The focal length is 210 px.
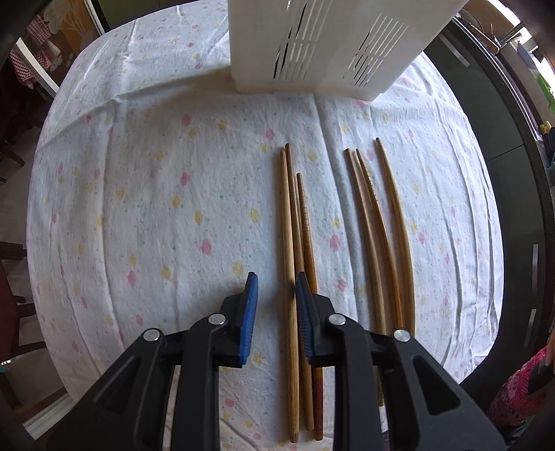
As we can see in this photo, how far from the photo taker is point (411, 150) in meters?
0.16

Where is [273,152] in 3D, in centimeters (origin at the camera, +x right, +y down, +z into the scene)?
(-0.1, -5.2, 14.4)

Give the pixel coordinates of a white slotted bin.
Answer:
[323,45]

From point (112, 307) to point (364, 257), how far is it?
0.621 feet

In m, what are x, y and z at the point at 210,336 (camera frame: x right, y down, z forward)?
(-0.023, 0.038, 0.066)

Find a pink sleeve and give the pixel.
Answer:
[517, 392]

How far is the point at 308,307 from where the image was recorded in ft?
0.28

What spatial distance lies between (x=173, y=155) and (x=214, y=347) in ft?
0.42

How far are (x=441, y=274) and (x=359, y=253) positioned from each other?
0.10 m

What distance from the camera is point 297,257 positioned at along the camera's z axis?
0.446ft

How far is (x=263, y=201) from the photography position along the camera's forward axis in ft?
0.46

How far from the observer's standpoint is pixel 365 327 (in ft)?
0.45

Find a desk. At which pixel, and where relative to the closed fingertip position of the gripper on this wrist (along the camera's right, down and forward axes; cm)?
(139, 194), offset (-9.7, -5.8, -0.2)

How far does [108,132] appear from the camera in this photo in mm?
129

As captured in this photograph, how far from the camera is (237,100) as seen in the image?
14.4cm

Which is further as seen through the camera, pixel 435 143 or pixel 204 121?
pixel 435 143

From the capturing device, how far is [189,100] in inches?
5.55

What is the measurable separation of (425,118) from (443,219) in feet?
0.38
